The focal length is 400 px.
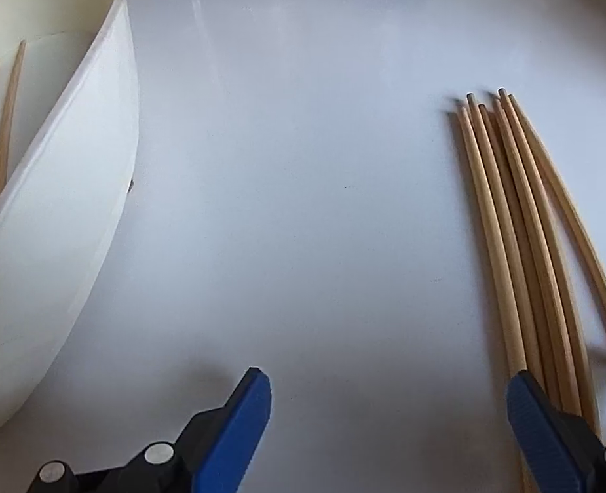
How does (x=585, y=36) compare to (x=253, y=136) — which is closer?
(x=253, y=136)

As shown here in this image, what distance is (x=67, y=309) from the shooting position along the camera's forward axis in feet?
0.427

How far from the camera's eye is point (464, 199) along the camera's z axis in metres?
0.166

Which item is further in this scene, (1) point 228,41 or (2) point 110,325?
(1) point 228,41

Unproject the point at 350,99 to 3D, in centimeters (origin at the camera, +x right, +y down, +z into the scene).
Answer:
(2.2, -7.5, 19.5)

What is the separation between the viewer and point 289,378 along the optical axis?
0.455 feet

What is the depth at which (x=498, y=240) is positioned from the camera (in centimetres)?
15.2

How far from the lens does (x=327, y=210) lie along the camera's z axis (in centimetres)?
16.7

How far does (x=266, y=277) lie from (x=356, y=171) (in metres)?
0.062

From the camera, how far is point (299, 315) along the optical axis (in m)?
0.149

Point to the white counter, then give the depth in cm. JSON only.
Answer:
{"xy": [325, 224], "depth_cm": 16.4}

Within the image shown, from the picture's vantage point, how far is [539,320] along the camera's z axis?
136 millimetres

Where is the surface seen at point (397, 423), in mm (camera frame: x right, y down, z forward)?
(32, 63, 129)

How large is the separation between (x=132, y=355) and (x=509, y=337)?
0.148 meters

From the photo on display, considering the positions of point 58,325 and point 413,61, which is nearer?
point 58,325

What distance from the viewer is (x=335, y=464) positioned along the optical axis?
0.407 feet

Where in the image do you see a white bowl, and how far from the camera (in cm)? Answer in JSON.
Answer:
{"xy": [118, 48], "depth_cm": 12.4}

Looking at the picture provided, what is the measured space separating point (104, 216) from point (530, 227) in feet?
0.568

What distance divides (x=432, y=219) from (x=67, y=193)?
0.457 feet
